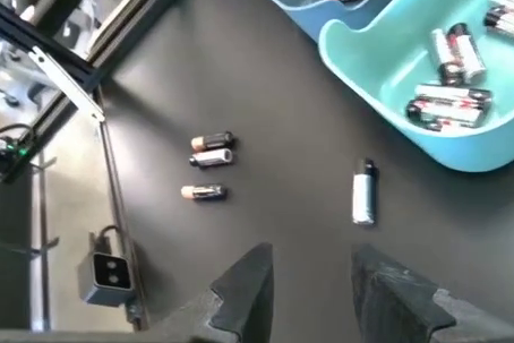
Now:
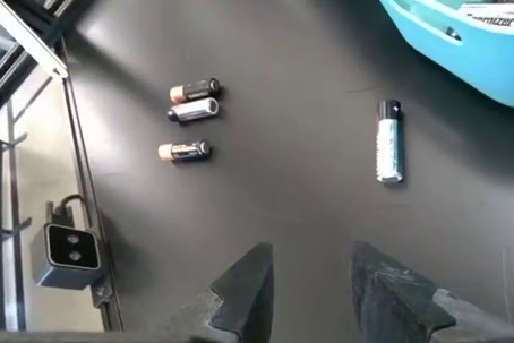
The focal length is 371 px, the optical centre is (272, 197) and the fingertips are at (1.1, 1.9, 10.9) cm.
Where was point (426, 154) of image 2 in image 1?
[392, 201]
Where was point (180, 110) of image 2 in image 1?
[200, 157]
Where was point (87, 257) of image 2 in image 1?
[122, 280]
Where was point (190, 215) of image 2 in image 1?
[209, 246]
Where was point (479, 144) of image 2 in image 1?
[433, 195]
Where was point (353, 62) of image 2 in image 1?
[338, 125]
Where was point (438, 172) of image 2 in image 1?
[401, 216]
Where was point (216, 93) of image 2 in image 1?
[230, 144]
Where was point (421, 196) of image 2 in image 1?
[389, 234]
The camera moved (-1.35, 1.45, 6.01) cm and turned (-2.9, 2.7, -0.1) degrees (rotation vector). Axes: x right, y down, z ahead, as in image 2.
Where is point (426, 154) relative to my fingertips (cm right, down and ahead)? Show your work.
In image 1: (392, 201)
Lens distortion: small
Without the rotation = (392, 201) rotated by (2.9, -2.7, 0.1) degrees = (373, 182)
Disparity in x = 373 - 426 = -53 px
Pixels from centre = 373 - 272 = 101 px
Depth = (focal length * move right - pixels from centre * move ahead) / disparity = (371 * (-1.35) - 101 * 6.01) / (-53) = (-500.85 - 607.01) / (-53) = -1107.86 / (-53) = 20.9 cm
Right of the camera = (x - centre x) * depth / focal length = (426 - 272) * 20.9 / 371 = 8.7 cm
Down from the camera = (y - centre y) * depth / focal length = (154 - 197) * 20.9 / 371 = -2.4 cm
Offset = (right, down, depth) - fingertips = (8.7, -2.4, 20.9) - (1.1, 1.9, 10.9) = (7.6, -4.3, 10.0) cm
Between the fingers? no
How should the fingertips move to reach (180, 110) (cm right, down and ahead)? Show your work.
In image 1: (200, 157)
Lens distortion: small
Without the rotation = (200, 157) rotated by (2.9, -2.7, 0.1) degrees = (181, 137)
Disparity in y = 137 - 110 = 27 px
Pixels from centre = 137 - 197 = -60 px
Depth = (focal length * move down - pixels from centre * move ahead) / disparity = (371 * 1.45 - (-60) * 6.01) / 27 = (537.95 - (-360.6)) / 27 = 898.55 / 27 = 33.3 cm
Right of the camera = (x - centre x) * depth / focal length = (180 - 272) * 33.3 / 371 = -8.3 cm
Down from the camera = (y - centre y) * depth / focal length = (110 - 197) * 33.3 / 371 = -7.8 cm
Offset = (right, down, depth) - fingertips = (-8.3, -7.8, 33.3) - (1.1, 1.9, 10.9) = (-9.4, -9.7, 22.4) cm
Between the fingers? no
